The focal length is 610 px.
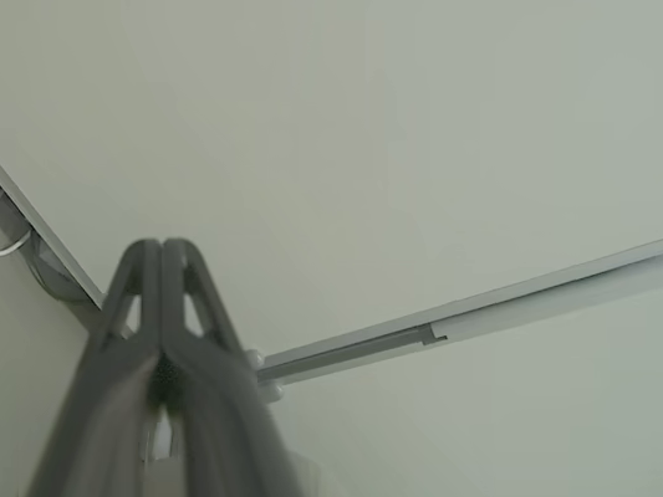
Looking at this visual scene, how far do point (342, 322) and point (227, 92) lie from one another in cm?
39.9

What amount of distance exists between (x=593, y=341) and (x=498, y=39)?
1.617 feet

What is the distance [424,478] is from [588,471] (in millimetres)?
266

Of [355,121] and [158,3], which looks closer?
[158,3]

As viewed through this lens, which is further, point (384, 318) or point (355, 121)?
point (384, 318)

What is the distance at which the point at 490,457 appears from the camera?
113.8 centimetres

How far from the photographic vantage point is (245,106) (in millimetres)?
706

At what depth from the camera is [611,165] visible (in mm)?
814

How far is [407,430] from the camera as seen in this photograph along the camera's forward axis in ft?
3.571

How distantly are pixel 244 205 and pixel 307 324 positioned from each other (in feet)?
0.761

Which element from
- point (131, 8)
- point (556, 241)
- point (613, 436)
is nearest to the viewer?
point (131, 8)

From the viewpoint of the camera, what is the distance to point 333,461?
113.1cm

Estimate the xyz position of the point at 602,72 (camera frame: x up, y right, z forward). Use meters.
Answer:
(0.194, 0.289, 0.739)

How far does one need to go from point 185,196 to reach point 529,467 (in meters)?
0.776

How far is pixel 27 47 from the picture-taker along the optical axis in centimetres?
62.6

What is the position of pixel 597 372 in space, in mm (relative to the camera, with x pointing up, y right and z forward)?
(-181, 381, 1020)

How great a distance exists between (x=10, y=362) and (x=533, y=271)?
706 mm

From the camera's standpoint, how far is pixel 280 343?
949 mm

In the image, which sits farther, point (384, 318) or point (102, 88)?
point (384, 318)

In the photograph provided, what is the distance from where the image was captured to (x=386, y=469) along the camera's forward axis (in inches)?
45.31

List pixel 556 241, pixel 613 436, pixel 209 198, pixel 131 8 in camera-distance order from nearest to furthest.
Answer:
pixel 131 8, pixel 209 198, pixel 556 241, pixel 613 436

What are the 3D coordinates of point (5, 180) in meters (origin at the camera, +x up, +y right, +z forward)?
(0.088, -0.423, 0.724)

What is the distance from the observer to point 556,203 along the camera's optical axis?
0.841 metres
